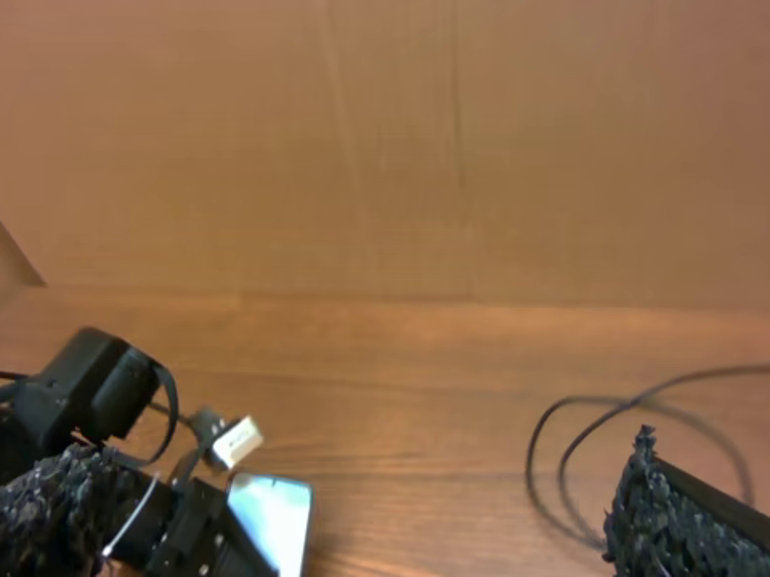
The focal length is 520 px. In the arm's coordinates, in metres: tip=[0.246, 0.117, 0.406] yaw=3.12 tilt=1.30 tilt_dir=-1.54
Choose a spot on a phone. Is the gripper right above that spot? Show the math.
Phone: pixel (268, 499)
Spot straight below the gripper: below the picture
Offset right in the picture ≈ -0.147 m
Offset up in the picture ≈ 0.165 m
Picture right, in the arm's axes = (cos(yaw), sin(yaw)) = (cos(3.12), sin(3.12)) = (-1.000, 0.022)
Picture up, in the arm's axes = (-sin(yaw), cos(yaw)) = (-0.022, -1.000)
Move = offset right * picture right + offset up * picture up = -0.147 * (-1.000, 0.022) + 0.165 * (-0.022, -1.000) = (0.143, -0.168) m
Goal = tip + move = (0.246, 0.117) + (0.143, -0.168) = (0.389, -0.051) m
Distance to move = sqrt(0.143^2 + (-0.168)^2) = 0.221 m
Lined up (within 0.02 m)? 0.221 >= 0.02, so no
